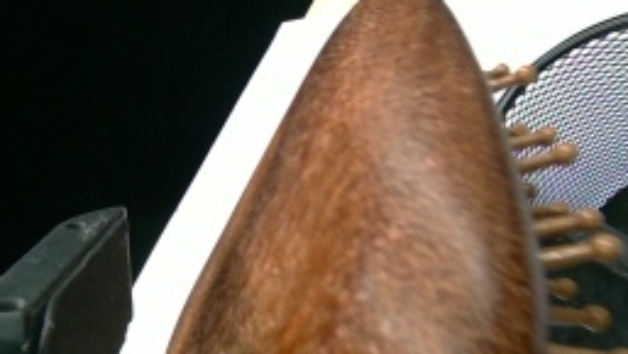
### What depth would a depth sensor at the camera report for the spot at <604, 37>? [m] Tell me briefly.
Its depth is about 0.2 meters.

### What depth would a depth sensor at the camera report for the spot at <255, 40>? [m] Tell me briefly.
Its depth is about 1.5 meters.

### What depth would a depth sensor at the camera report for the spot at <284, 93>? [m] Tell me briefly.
Its depth is about 0.5 meters.

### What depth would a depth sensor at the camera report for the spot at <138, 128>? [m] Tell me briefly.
Its depth is about 1.3 meters.

